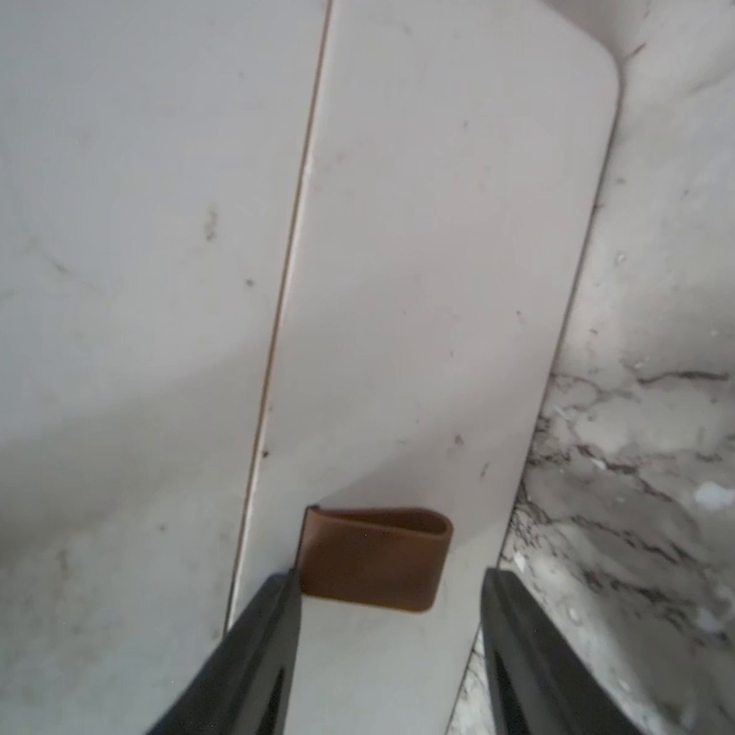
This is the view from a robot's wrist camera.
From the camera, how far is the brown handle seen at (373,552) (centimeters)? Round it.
10 cm
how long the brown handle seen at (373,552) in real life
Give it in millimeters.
35 mm
